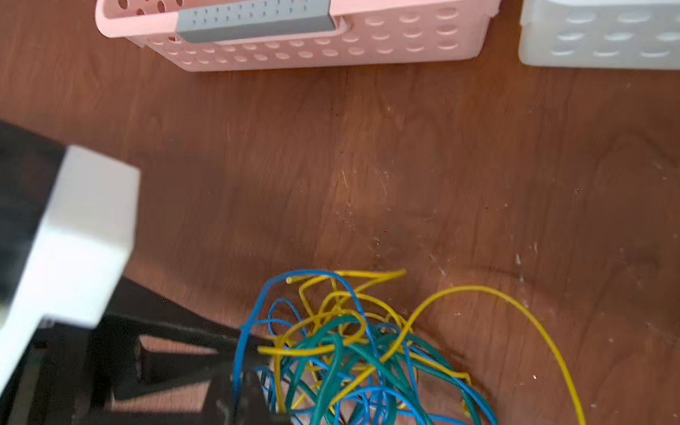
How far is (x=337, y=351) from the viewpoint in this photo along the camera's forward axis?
0.19m

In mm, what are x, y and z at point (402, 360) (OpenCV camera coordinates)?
(27, 67, 213)

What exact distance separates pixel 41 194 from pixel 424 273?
0.18m

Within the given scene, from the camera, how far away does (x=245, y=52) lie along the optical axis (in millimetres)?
219

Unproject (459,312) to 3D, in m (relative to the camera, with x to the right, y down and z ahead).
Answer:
(0.054, 0.044, 0.214)

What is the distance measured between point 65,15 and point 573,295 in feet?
1.42

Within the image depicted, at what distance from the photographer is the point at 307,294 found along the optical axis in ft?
0.76

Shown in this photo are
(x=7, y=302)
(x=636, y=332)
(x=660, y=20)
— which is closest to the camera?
(x=7, y=302)

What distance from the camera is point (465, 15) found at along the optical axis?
173 millimetres

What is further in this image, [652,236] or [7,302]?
[652,236]

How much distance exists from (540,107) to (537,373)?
0.11 m

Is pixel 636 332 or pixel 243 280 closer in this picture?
pixel 636 332

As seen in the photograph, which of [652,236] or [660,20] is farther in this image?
[652,236]

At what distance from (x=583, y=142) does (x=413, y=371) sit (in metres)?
0.13

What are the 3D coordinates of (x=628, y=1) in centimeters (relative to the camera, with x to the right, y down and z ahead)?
(8.4, -6.0, 13.8)

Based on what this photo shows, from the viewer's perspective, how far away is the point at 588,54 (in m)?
0.19

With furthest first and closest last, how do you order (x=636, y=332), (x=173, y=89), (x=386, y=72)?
(x=173, y=89) > (x=386, y=72) > (x=636, y=332)

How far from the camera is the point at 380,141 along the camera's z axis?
0.23 m

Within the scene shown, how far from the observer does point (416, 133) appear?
226 mm

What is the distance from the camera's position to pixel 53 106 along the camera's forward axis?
30.3 cm

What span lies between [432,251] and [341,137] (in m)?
0.08

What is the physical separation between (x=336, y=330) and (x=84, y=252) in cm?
16.4

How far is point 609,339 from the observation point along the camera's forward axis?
0.665 ft
